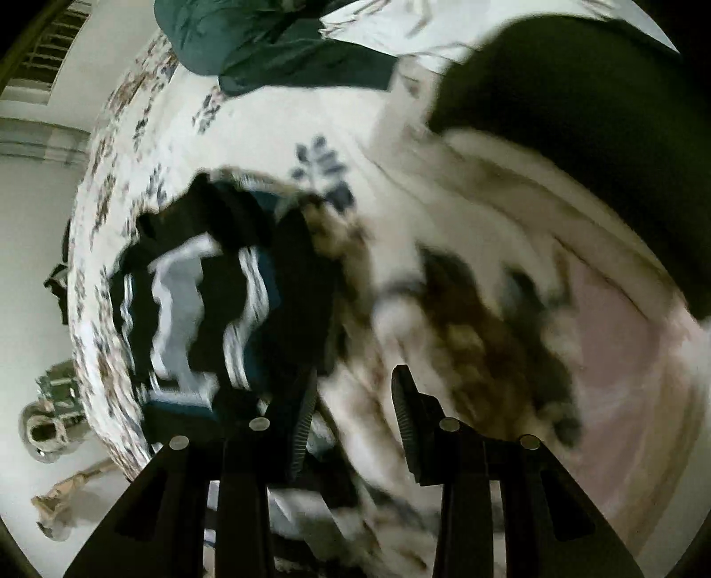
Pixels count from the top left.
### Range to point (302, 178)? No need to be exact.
25 centimeters

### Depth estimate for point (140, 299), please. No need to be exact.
35 centimeters

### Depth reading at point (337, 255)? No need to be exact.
23 centimeters

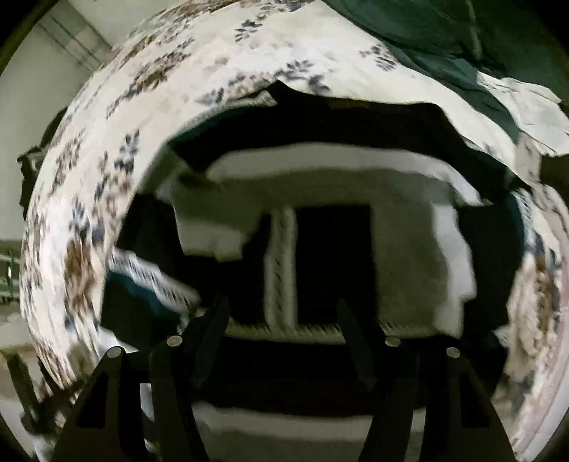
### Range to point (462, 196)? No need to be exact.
19 centimeters

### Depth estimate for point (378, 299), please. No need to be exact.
19 centimeters

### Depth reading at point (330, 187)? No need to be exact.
23 centimeters

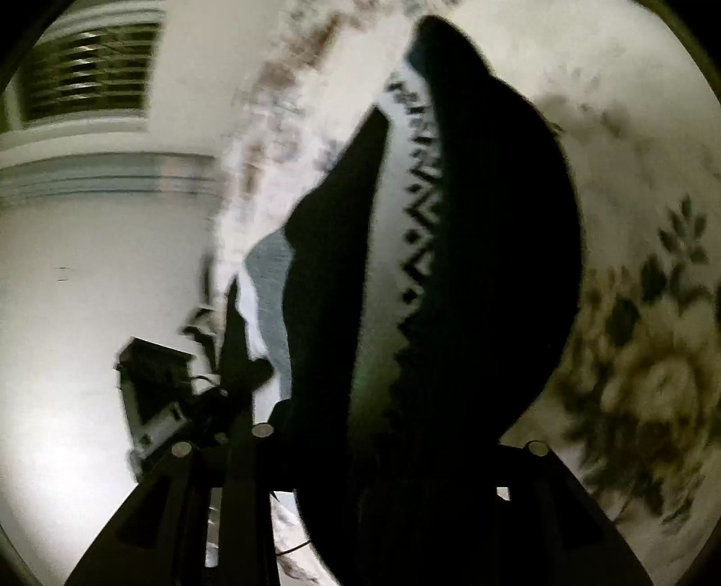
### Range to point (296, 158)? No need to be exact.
40 centimeters

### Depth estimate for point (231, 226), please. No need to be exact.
78 centimeters

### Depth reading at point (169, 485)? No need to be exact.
5 centimeters

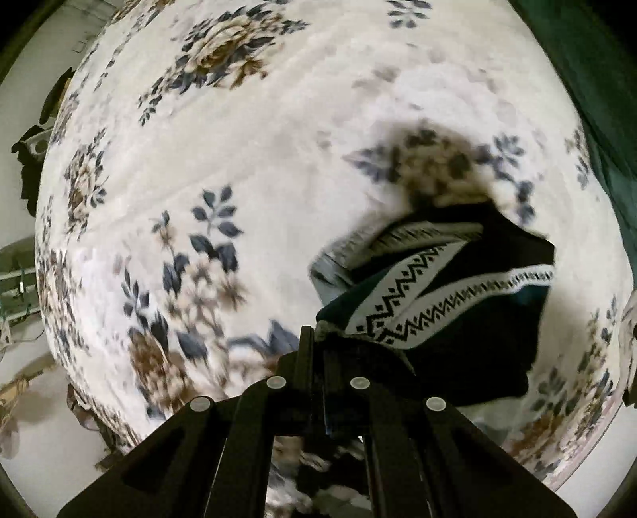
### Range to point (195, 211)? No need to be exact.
25 centimeters

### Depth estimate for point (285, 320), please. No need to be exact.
25 centimeters

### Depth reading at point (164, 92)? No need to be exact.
23 centimeters

